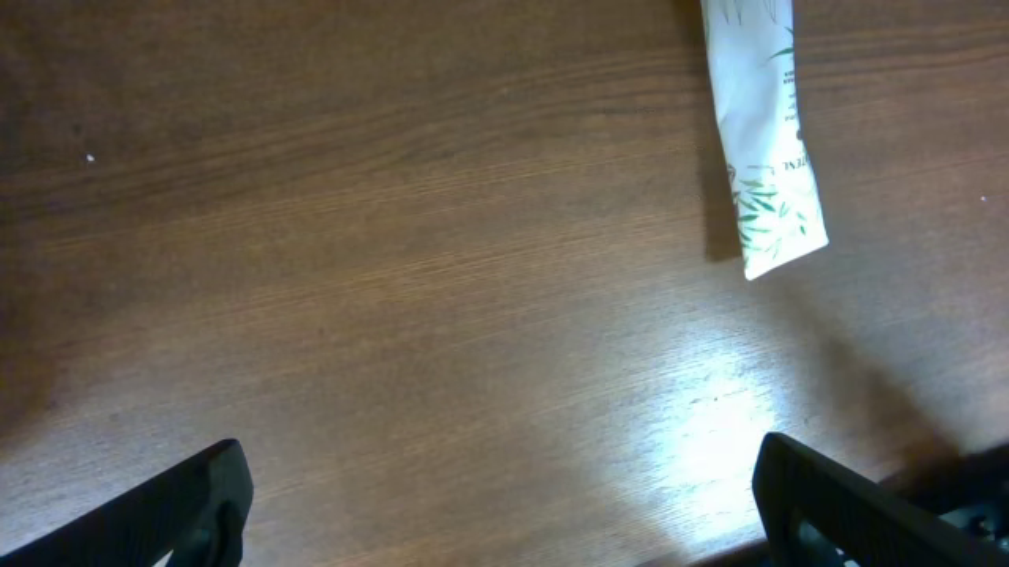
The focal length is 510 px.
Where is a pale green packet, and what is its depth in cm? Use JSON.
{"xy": [748, 24], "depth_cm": 31.0}
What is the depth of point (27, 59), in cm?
25.0
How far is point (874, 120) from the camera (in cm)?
35.9
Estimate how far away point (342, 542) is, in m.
0.308
